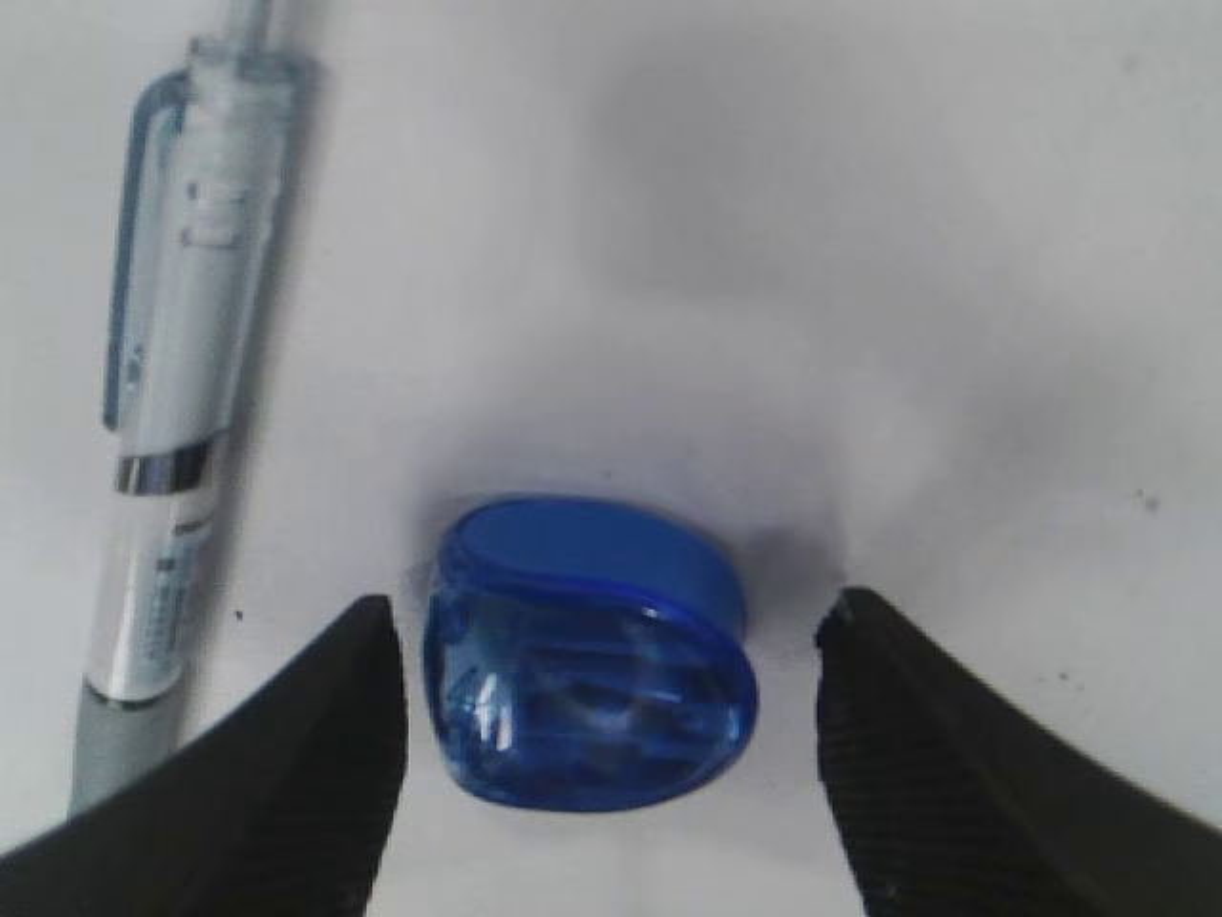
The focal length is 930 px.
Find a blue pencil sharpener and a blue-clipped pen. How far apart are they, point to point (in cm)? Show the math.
Blue pencil sharpener: pixel (583, 660), depth ≈ 10.9 cm
Blue-clipped pen: pixel (182, 440), depth ≈ 10.8 cm
Difference in the image plane ≈ 5.2 cm
Depth difference = 10.9 - 10.8 = 0.1 cm
Total distance = √(difference in the image plane² + depth difference²) = √(5.2² + 0.1²) = 5.2 cm
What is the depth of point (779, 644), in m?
0.127
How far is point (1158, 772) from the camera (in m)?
0.133
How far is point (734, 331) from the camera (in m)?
0.108
